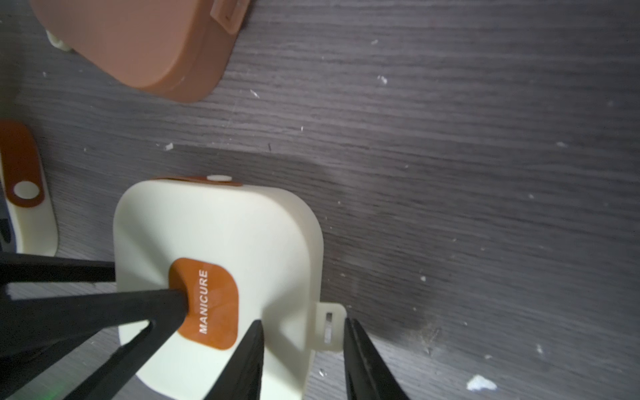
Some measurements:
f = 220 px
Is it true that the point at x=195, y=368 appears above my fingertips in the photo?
no
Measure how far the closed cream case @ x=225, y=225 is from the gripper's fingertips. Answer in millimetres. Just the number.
55
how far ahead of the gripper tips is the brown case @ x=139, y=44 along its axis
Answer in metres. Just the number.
0.049
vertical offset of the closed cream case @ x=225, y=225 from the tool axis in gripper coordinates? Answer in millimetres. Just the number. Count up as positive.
38
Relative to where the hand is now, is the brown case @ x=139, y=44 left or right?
left
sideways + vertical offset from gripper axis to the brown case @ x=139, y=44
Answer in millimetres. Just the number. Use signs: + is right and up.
(-74, 101)
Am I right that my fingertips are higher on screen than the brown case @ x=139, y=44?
no
